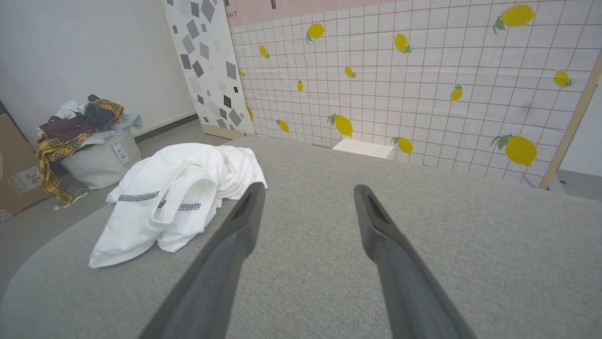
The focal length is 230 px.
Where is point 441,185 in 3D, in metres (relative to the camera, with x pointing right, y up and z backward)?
(0.197, -0.024, -0.322)

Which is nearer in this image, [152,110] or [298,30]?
[298,30]

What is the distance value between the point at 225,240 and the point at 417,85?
2.780 feet

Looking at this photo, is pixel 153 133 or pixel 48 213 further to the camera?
pixel 153 133

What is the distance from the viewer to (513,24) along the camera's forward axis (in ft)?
1.82

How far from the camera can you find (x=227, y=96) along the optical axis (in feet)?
4.36

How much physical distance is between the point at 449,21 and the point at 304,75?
53.3cm

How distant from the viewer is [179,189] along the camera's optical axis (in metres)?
0.28

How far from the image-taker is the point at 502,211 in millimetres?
267

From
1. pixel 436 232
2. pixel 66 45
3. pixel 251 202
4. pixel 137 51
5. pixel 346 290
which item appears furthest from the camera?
pixel 137 51

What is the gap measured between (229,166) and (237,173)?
0.052ft

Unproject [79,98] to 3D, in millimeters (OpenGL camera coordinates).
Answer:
(-1429, 457, -1435)

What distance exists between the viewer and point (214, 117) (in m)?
1.52

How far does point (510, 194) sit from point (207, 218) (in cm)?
39.2

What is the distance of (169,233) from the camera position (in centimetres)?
27.0

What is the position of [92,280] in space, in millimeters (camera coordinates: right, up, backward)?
(-240, -128, -256)

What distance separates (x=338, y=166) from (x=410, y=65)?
0.55 metres

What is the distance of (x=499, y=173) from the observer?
73.0 centimetres

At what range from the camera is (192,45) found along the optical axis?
1.29m

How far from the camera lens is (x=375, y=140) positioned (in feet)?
3.07

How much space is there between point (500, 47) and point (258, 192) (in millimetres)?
811

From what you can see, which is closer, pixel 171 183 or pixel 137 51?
pixel 171 183

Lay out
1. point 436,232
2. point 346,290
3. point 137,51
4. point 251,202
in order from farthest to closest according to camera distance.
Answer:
point 137,51 > point 436,232 > point 346,290 > point 251,202
